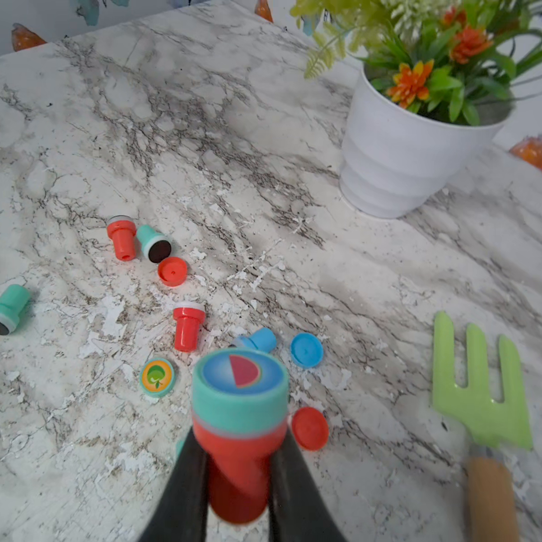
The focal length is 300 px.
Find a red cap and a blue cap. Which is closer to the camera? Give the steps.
Red cap: pixel (308, 420), depth ≈ 21.9 cm
Blue cap: pixel (306, 347), depth ≈ 25.1 cm
Comparison: 21.9 < 25.1
Closer: red cap
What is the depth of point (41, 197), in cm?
32.4
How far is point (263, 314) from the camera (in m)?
0.267
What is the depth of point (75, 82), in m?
0.445
